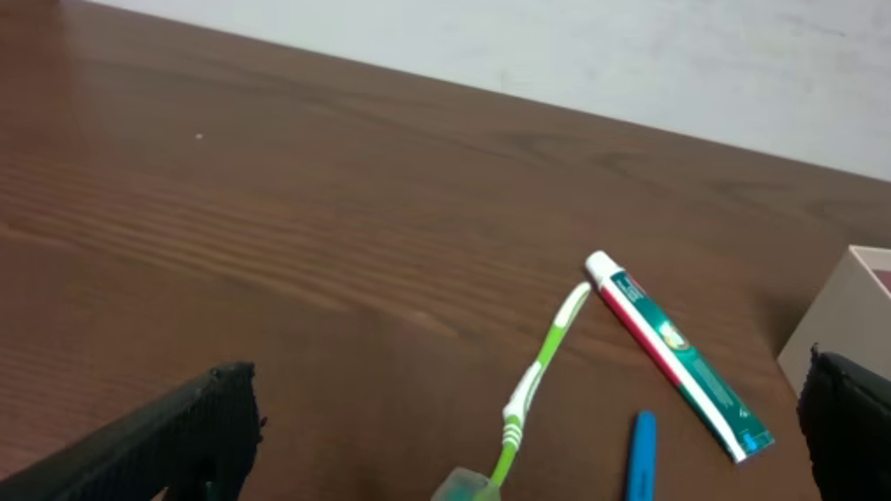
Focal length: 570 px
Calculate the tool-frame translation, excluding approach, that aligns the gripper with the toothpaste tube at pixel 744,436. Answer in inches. right 5 in, down 7 in
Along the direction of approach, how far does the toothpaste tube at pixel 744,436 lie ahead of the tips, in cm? 13 cm
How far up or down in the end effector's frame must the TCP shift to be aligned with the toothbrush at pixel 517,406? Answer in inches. down 6 in
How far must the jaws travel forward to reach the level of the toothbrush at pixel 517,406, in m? 0.13 m
